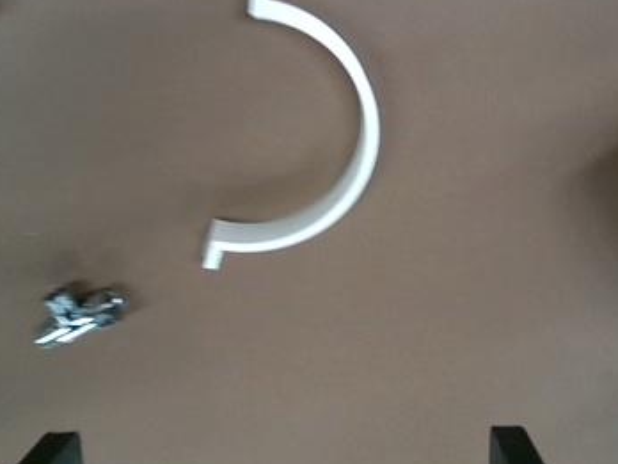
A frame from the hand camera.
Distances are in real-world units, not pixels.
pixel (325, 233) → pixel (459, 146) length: 108mm.
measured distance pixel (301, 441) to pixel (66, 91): 323mm.
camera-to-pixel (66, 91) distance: 419mm.
